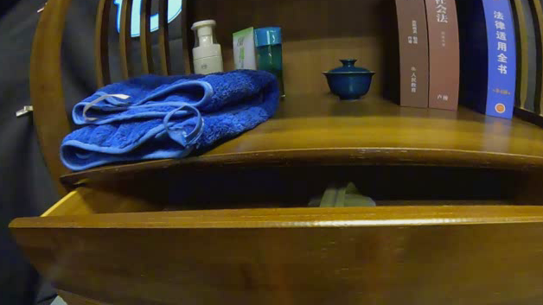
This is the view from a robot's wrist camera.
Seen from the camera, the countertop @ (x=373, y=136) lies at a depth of 19 centimeters.
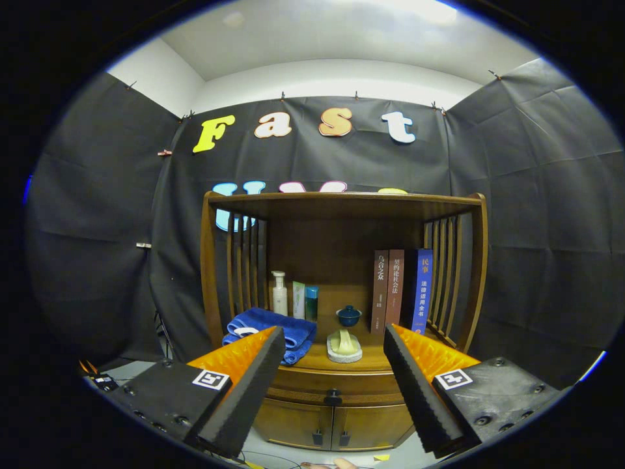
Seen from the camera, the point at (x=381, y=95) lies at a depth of 112 centimeters.
